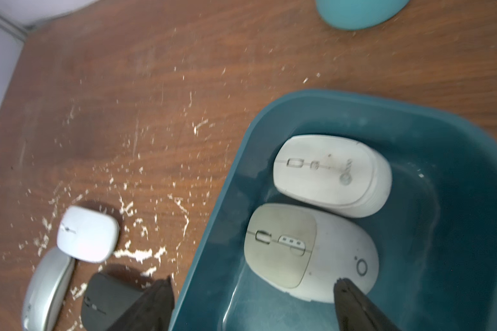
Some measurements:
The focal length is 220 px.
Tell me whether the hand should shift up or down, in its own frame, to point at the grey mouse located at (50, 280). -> down
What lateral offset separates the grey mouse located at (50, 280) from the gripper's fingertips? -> left: 0.259 metres
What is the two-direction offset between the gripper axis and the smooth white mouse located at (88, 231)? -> left: 0.207 metres and down: 0.100 metres
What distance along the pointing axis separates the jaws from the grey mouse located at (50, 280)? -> 0.125 metres
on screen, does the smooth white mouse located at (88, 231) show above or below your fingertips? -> above
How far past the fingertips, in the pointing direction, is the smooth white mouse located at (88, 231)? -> 0.150 metres
